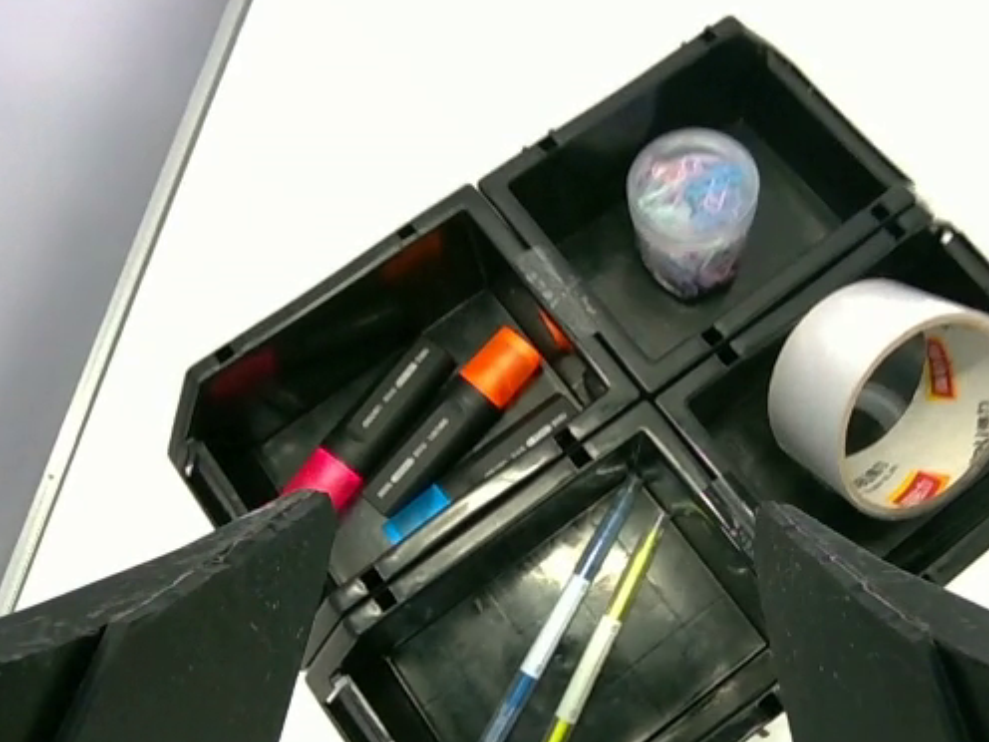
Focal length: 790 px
Give your best guess for how wide the translucent cup @ <692, 210> is. [centimetres] Format: JSON
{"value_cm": 5.7}

In the actual world, the blue pen @ <555, 629> is how far from the beige tape roll @ <890, 389>? [centimetres] Format: JSON
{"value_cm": 18.9}

How far away does the translucent cup @ <692, 210> sit from the point where this was shot? [centimetres] Format: JSON
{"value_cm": 35.6}

what is distance of the blue pen @ <555, 629> to the camera
[centimetres] Format: JSON
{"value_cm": 35.0}

